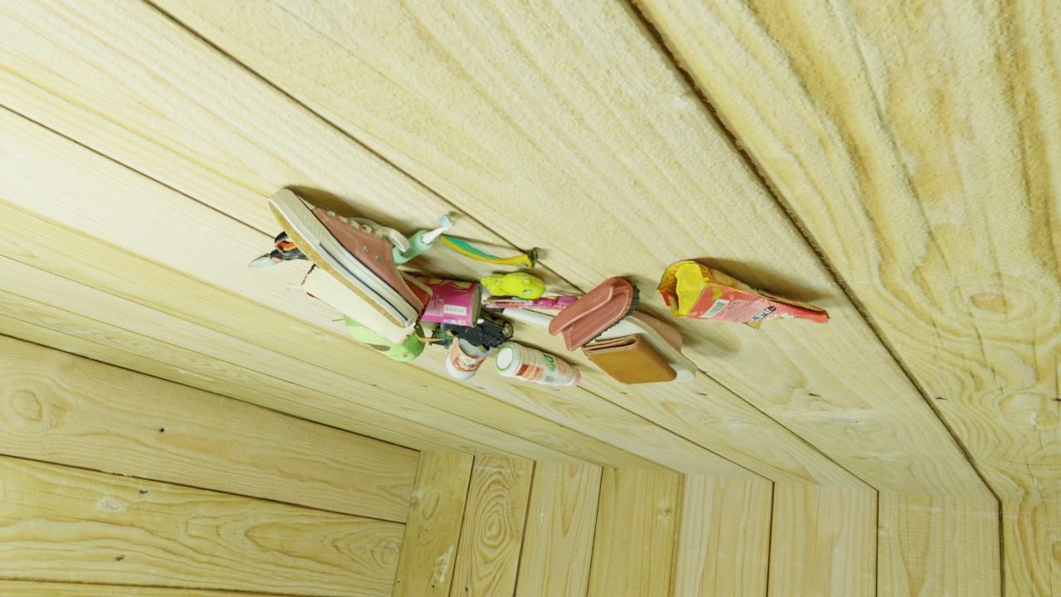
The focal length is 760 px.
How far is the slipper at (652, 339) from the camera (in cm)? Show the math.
Edge pixels: (603, 332), (694, 378)
Real size parallel to the image plane ~ 16.5 cm
Size in pixels = sqrt((694 - 603)**2 + (378 - 332)**2) = 102 px
Distance from the camera = focal length * real size / size in pixels = 760 * 16.5 / 102 = 122.9 cm
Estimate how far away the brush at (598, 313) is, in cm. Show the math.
Edge pixels: (553, 335), (631, 282)
Real size parallel to the image plane ~ 13.2 cm
Size in pixels = sqrt((631 - 553)**2 + (335 - 282)**2) = 94 px
Distance from the camera = focal length * real size / size in pixels = 760 * 13.2 / 94 = 106.7 cm
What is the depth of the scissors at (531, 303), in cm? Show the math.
Edge pixels: (484, 302), (577, 300)
Real size parallel to the image plane ~ 13.9 cm
Size in pixels = sqrt((577 - 484)**2 + (302 - 300)**2) = 93 px
Distance from the camera = focal length * real size / size in pixels = 760 * 13.9 / 93 = 113.6 cm
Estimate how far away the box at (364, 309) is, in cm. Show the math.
Edge pixels: (306, 274), (406, 337)
Real size parallel to the image plane ~ 16.8 cm
Size in pixels = sqrt((406 - 306)**2 + (337 - 274)**2) = 118 px
Distance from the camera = focal length * real size / size in pixels = 760 * 16.8 / 118 = 108.2 cm
